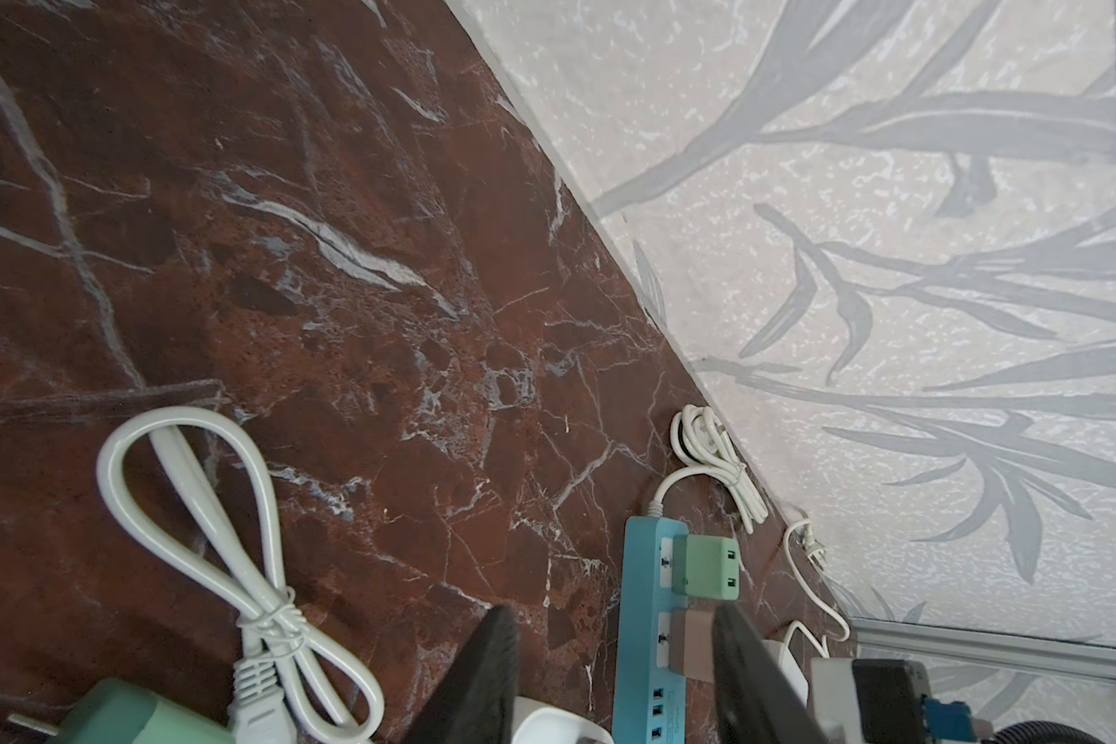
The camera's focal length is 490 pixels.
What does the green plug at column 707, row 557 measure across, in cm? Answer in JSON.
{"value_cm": 4.9}
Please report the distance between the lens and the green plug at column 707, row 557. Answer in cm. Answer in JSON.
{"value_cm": 37.1}
